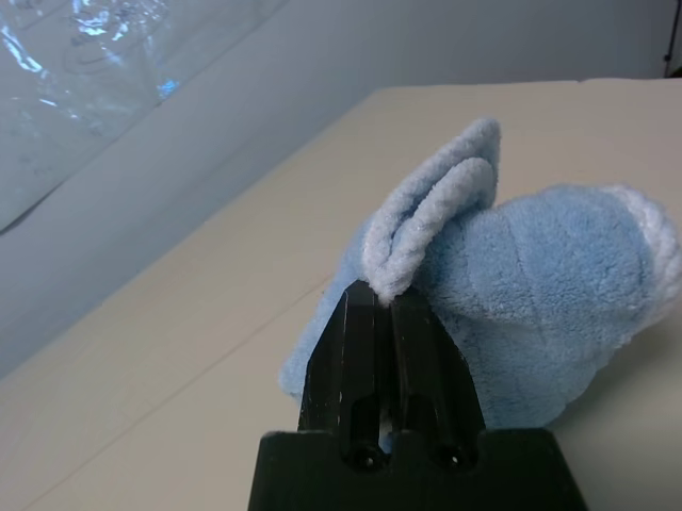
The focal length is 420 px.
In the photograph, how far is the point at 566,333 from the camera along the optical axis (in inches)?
4.70

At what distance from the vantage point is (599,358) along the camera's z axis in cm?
13.0

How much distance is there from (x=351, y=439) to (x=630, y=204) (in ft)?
0.338

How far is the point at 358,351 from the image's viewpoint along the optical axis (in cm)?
8.7

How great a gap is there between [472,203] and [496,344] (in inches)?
1.68

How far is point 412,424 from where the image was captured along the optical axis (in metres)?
0.078

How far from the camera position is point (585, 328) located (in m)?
0.118

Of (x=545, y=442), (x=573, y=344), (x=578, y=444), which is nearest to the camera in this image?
(x=545, y=442)

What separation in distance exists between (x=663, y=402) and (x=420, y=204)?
0.134 m

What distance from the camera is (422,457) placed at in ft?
0.200

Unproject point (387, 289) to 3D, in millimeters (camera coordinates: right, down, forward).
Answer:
(14, 9, 111)

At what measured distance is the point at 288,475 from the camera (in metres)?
0.061

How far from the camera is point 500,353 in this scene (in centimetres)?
12.5

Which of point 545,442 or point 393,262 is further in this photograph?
point 393,262

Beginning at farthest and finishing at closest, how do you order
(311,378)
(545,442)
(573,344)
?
(573,344) > (311,378) > (545,442)

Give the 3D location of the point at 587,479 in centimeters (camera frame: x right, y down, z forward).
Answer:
(9.6, 8.5, 15.8)

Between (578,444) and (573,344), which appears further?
(578,444)

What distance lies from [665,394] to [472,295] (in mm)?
113

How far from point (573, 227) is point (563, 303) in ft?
0.071

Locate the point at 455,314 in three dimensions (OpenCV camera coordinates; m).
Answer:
(0.035, 0.017, 0.122)

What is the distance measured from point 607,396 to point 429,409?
145 mm

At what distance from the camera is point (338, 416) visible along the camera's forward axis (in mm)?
73

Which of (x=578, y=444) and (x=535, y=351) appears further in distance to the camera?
(x=578, y=444)
